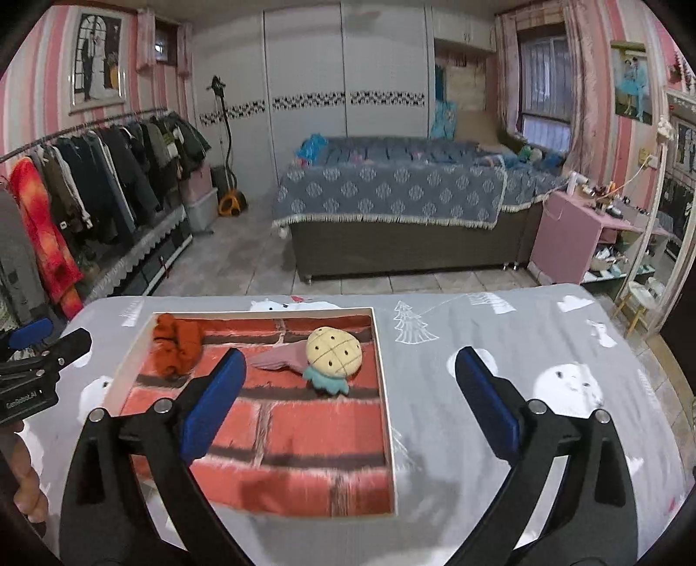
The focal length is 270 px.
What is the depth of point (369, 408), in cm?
25.0
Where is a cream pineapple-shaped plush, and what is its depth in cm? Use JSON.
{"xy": [334, 352], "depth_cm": 26.8}
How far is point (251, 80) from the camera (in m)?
2.497
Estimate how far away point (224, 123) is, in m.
2.773
